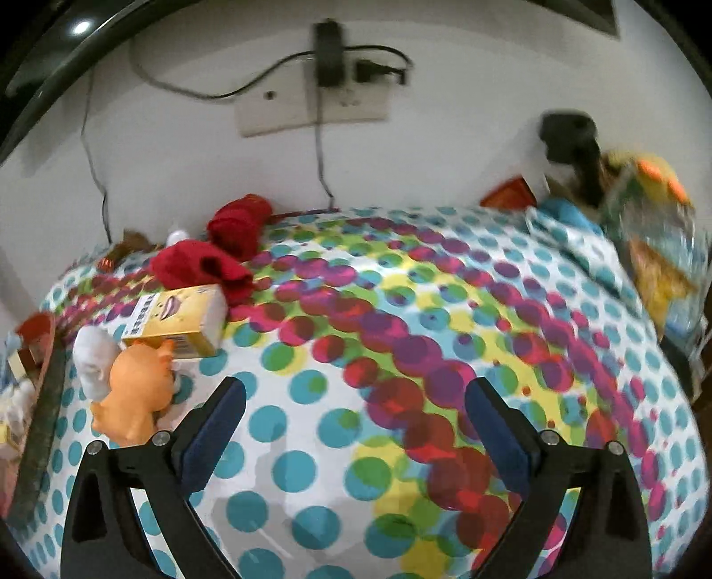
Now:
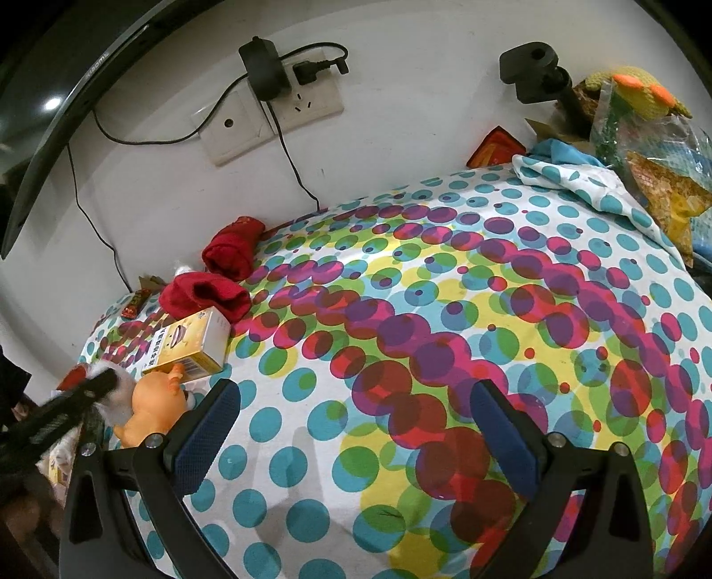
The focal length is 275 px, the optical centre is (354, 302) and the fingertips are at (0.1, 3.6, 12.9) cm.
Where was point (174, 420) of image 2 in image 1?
[168, 408]
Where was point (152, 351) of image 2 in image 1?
[137, 318]
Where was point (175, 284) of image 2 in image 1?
[177, 250]
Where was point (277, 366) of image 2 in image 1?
[283, 363]
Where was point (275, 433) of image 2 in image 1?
[279, 434]
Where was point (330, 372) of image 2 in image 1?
[342, 379]
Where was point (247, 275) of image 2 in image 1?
[249, 258]
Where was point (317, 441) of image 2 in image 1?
[328, 447]
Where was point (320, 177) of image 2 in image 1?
[342, 177]
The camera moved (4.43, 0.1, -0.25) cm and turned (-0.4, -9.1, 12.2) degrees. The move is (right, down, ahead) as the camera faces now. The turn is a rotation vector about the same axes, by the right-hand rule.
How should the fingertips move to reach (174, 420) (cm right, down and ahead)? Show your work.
Match in image 1: (168, 408)
Lens distortion: too large to triangulate
Depth by eye ≈ 14.9 cm
Right of the camera ≈ -12.6 cm
Down from the camera ≈ 8.3 cm
Offset = (right, down, depth) − fingertips = (-12.6, 8.3, 14.9) − (0.1, 3.6, 12.9) = (-12.7, 4.7, 2.0) cm
If I closed now, would that point be between the fingertips? no
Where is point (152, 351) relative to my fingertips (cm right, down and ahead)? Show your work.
Match in image 1: (137, 318)
Lens distortion: too large to triangulate
Depth by eye ≈ 20.1 cm
Right of the camera ≈ -18.7 cm
Down from the camera ≈ 4.5 cm
Offset = (right, down, depth) − fingertips = (-18.7, 4.5, 20.1) − (0.1, 3.6, 12.9) = (-18.8, 0.9, 7.2) cm
If I closed now, would that point be between the fingertips? no
